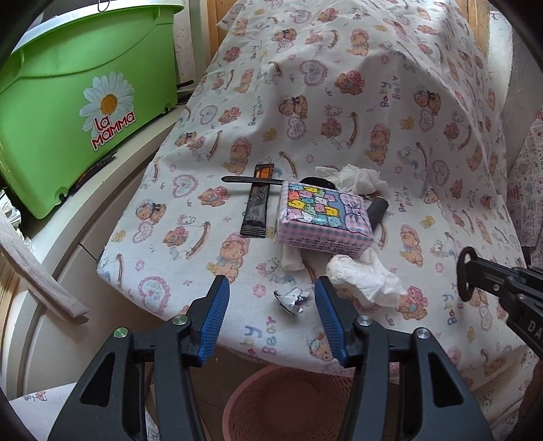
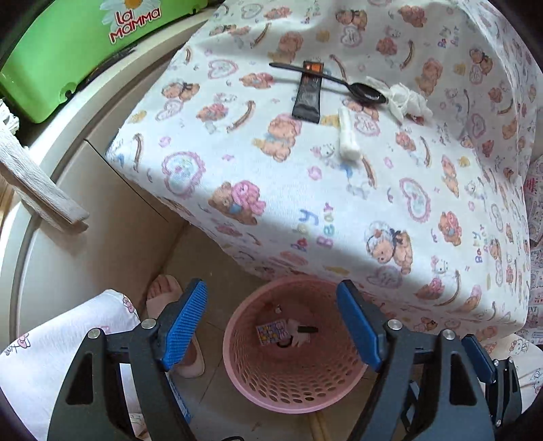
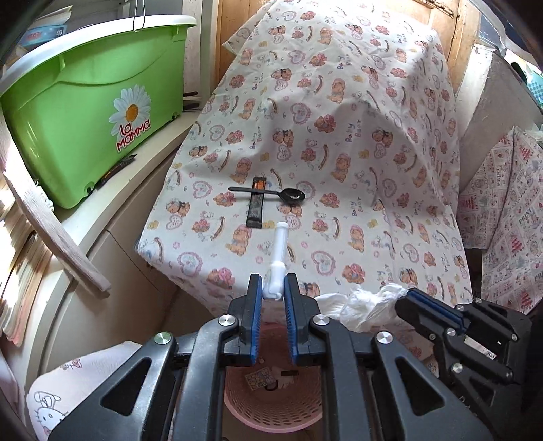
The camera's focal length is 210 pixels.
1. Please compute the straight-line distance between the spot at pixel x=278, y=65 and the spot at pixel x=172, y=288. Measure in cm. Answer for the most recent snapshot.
about 63.4 centimeters
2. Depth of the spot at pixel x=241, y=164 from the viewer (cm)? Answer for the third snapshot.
about 32.5 centimeters
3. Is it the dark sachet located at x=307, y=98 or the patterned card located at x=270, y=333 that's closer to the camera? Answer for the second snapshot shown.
the dark sachet
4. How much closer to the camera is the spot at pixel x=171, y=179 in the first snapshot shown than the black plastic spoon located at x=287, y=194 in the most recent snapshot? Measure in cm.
9.4 centimeters
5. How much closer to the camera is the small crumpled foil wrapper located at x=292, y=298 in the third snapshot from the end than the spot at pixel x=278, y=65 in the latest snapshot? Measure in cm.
16.4 centimeters
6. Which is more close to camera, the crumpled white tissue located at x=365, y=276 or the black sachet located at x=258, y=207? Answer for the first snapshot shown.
the crumpled white tissue
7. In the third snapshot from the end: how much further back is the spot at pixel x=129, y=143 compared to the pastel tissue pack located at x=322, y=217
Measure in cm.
about 14.7 centimeters
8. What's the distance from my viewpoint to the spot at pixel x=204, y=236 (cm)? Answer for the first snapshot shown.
about 18.0 centimeters
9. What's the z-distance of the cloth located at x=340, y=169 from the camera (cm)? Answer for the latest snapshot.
about 32.6 centimeters
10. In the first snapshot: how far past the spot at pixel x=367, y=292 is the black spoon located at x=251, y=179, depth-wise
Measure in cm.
about 10.0 centimeters
